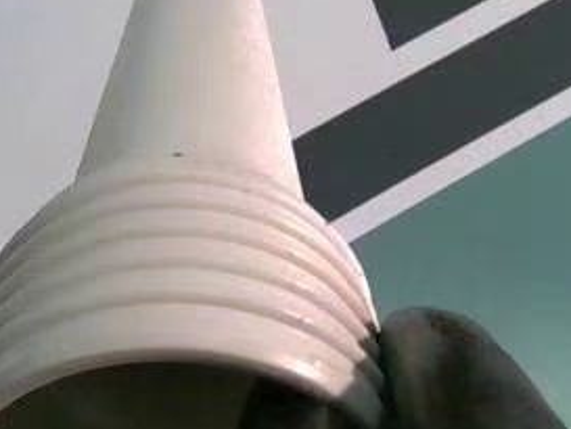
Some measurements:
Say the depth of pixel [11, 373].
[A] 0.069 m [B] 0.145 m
[A]
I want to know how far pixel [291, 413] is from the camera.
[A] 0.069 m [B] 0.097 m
[A]
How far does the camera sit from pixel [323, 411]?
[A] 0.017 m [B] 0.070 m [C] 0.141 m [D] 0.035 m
[B]
